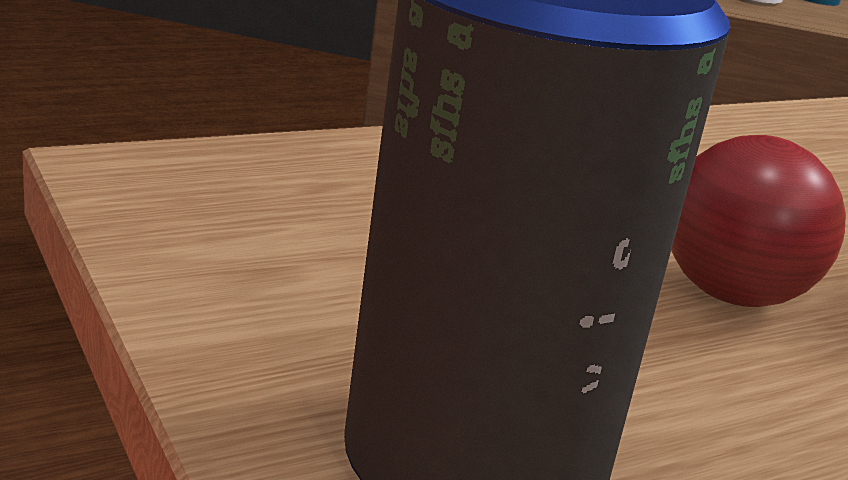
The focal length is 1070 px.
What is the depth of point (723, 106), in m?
0.559
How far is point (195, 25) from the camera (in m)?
3.478
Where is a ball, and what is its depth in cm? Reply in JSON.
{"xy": [759, 221], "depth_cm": 32.7}
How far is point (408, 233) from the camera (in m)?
0.216
